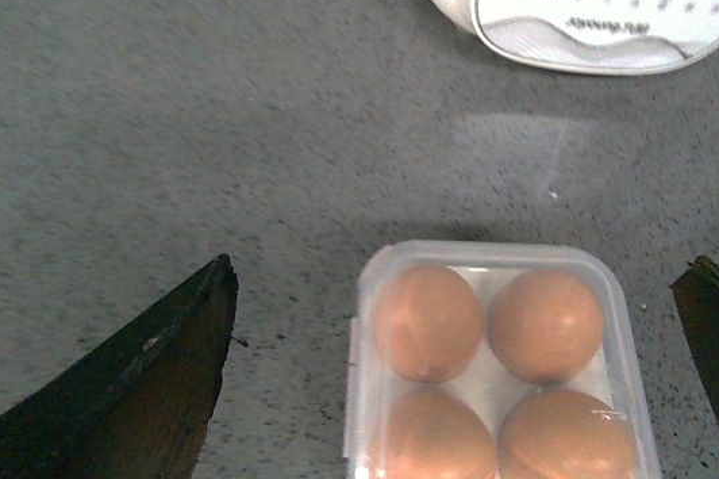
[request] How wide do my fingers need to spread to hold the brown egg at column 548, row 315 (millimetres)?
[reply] Around 43 millimetres.
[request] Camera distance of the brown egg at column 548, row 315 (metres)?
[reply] Around 0.196 metres.
